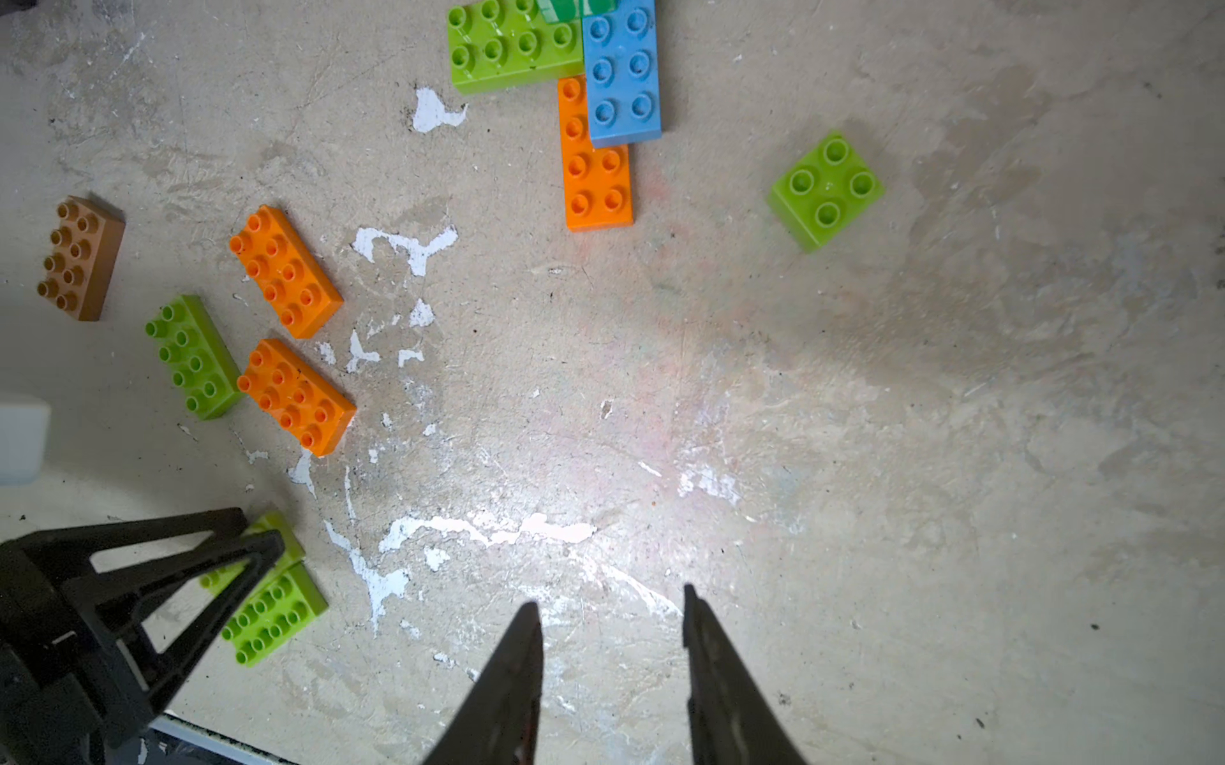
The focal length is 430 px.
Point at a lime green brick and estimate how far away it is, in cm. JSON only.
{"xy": [827, 189], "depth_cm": 17.5}
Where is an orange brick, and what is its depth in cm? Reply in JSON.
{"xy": [295, 285], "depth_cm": 23.5}
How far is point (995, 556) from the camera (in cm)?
19.4
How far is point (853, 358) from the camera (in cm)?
19.7
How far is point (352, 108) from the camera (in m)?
0.23
